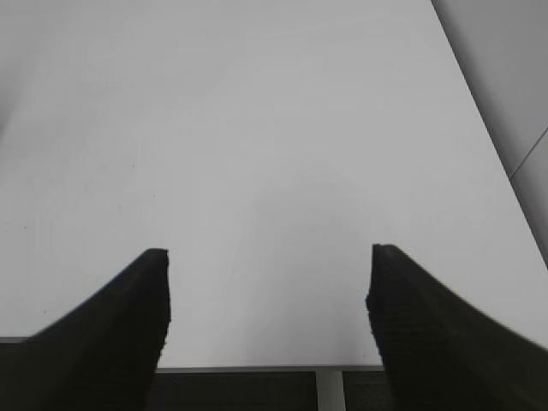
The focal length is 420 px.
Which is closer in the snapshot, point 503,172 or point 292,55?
point 503,172

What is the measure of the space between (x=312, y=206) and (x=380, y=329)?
30.7cm

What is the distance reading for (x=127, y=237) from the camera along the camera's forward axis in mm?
392

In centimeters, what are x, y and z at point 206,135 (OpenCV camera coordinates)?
(-7.8, -6.1, 47.1)

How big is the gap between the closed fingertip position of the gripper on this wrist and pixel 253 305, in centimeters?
24.7

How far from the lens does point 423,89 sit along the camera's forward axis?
52.4cm

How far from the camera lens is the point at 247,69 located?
0.539 metres

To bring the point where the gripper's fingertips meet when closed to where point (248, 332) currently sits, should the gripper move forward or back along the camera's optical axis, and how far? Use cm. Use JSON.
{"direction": "forward", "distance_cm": 22.2}

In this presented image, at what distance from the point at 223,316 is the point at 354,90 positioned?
12.49 inches

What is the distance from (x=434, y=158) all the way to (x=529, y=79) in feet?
0.434

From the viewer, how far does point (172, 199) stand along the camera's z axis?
1.372 ft

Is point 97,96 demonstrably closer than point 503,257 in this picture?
No

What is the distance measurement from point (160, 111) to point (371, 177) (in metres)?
0.252

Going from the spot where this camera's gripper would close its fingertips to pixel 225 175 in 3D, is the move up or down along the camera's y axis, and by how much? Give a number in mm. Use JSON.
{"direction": "up", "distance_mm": 40}

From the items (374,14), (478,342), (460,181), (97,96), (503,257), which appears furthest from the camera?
(374,14)

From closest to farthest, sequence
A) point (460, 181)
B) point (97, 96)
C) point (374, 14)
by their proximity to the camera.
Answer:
point (460, 181) → point (97, 96) → point (374, 14)

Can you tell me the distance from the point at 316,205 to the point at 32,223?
26.9cm

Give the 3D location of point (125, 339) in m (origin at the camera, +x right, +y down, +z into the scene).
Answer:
(-0.031, 0.031, 0.088)

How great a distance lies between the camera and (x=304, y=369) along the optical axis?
335mm

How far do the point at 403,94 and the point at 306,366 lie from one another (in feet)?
1.125

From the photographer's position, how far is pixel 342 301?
360 mm

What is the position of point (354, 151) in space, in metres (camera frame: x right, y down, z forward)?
(0.086, -0.042, 0.461)

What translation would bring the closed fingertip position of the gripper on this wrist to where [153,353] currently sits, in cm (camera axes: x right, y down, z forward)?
(-2.9, 1.5, -1.6)

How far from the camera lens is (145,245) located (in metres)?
0.388

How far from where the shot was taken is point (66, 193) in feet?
1.371

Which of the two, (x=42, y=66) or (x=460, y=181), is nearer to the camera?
(x=460, y=181)

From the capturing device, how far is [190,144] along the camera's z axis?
0.462 metres
